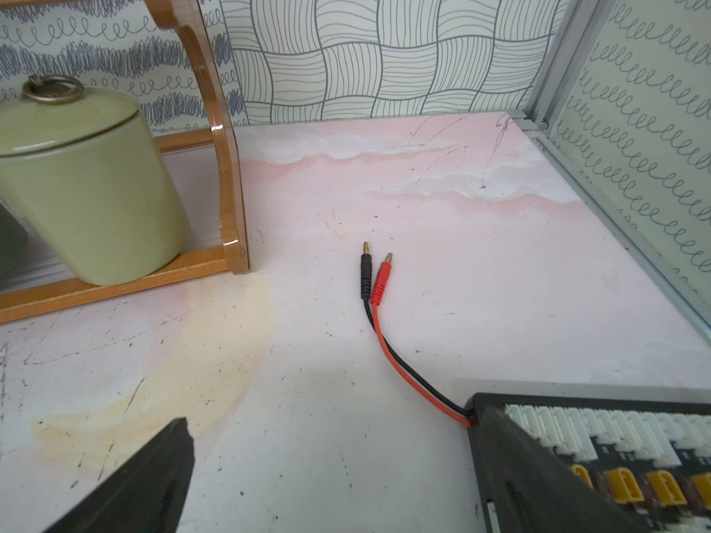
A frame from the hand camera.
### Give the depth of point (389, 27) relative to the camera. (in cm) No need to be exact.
Maybe 34 centimetres.

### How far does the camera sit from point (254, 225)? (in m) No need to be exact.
The camera is 0.25 metres from point (254, 225).

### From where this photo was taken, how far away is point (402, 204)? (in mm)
The depth is 274 millimetres.

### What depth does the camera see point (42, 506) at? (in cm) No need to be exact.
Point (42, 506) sits about 13 centimetres away.

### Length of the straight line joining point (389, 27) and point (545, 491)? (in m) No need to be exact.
Roughly 0.40 metres in a straight line.

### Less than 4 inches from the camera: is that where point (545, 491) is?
yep

